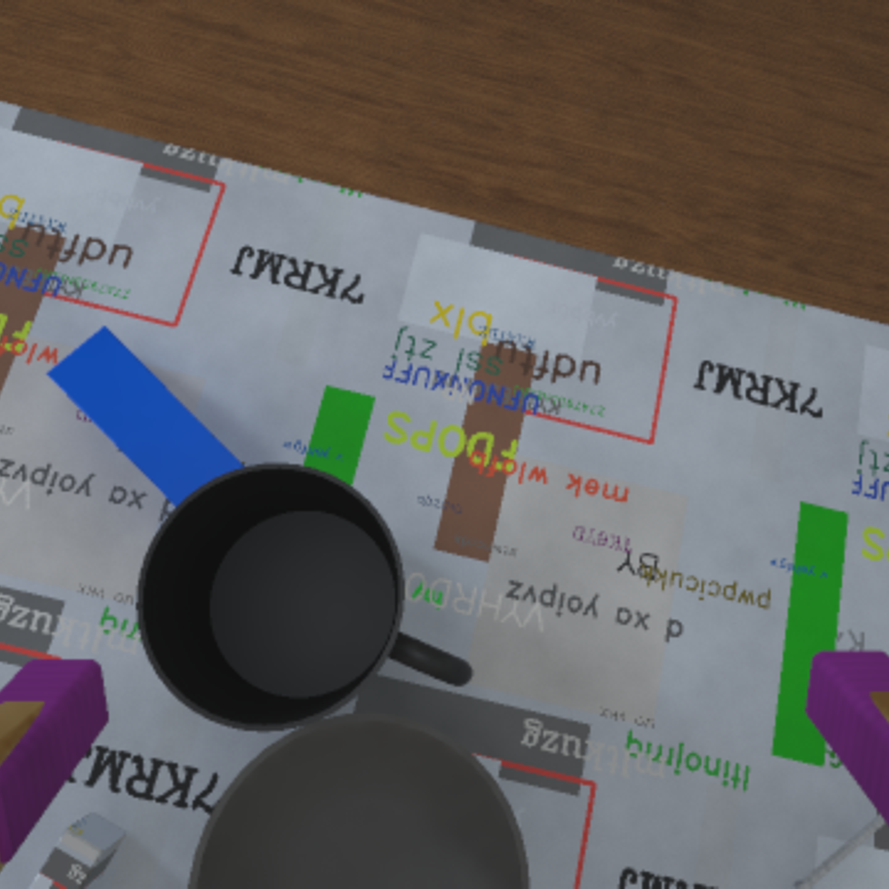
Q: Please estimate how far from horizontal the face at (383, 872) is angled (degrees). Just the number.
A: 0
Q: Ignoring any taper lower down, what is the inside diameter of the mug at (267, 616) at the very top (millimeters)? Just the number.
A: 83
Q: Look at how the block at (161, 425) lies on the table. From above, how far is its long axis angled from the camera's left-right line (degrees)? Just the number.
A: 44
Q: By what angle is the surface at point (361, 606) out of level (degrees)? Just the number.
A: 0
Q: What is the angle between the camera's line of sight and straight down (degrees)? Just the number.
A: 14
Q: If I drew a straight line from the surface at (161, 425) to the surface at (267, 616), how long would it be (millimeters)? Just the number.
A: 96
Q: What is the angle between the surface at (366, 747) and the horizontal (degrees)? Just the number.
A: 46
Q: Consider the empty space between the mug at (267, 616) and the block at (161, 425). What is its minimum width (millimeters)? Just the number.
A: 10
